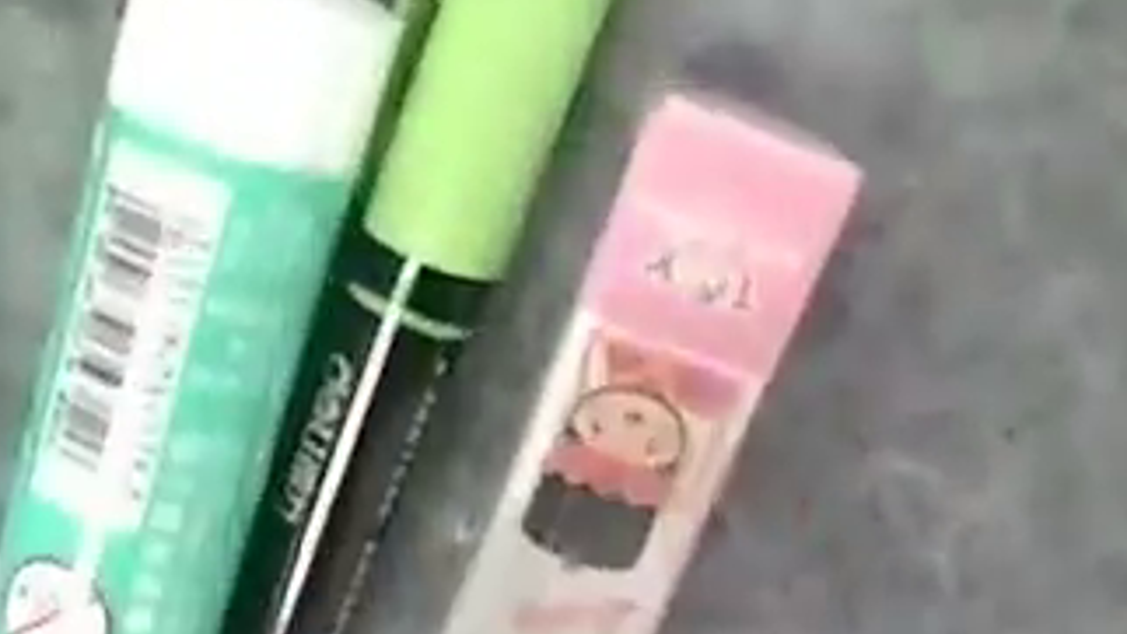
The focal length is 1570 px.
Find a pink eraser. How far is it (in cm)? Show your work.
Location: (726, 218)
Opposite edges: (532, 412), (718, 492)
Apparent size = sqrt((718 - 532)^2 + (492 - 412)^2) = 202 px
Physical size: about 1.6 cm
Depth = focal length * physical size / apparent size = 1570 * 1.6 / 202 = 12.4 cm
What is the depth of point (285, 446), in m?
0.128
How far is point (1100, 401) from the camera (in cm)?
13.7
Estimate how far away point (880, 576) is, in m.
0.142
